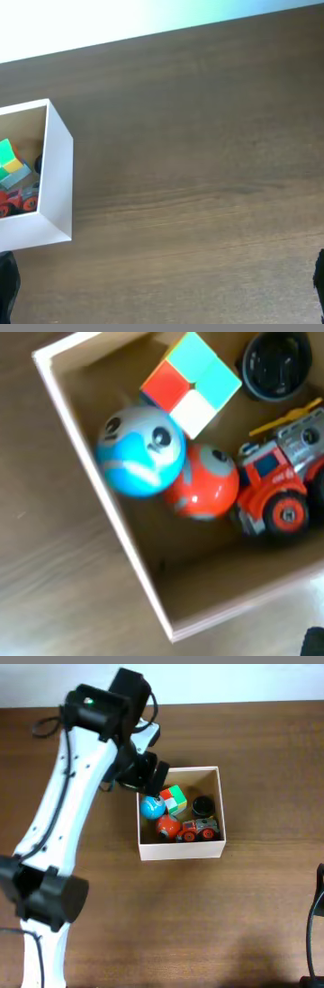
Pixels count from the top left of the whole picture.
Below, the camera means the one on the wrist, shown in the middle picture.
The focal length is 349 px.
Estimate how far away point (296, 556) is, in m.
0.24
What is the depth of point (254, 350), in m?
0.26
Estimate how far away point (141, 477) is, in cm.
21.6
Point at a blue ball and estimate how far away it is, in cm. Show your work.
Location: (139, 447)
Edges: (109, 419), (171, 482)
Size in pixels = √((171 - 109)² + (482 - 419)²) = 88 px
Real size ≈ 5.5 cm
Depth = focal length × real size / size in pixels = 349 × 5.5 / 88 = 21.8 cm
